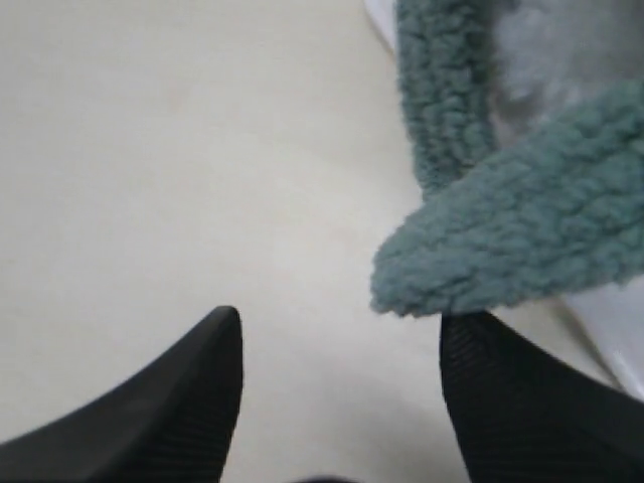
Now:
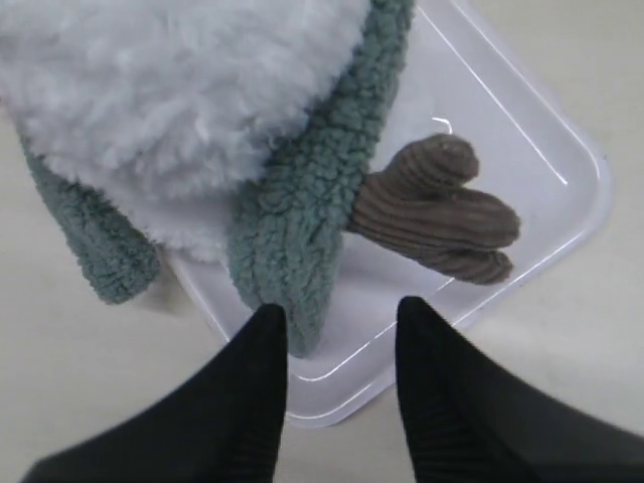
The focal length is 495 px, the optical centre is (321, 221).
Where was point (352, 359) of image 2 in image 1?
out of view
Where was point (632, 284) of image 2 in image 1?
out of view
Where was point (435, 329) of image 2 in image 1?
on the gripper
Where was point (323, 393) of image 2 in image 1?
out of view
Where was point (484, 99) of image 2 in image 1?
out of view
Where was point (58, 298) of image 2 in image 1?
[356, 261]
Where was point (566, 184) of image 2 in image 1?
out of view
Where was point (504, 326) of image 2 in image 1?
out of view
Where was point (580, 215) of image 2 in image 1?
out of view
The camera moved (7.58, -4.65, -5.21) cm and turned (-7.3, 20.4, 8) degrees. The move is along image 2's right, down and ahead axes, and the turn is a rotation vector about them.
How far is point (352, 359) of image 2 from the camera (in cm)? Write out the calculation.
In image 1: out of view, so can't triangulate
Depth by eye ~ 23.7 cm
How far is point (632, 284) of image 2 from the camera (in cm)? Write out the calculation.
In image 1: out of view, so can't triangulate
Depth by eye ~ 23.0 cm
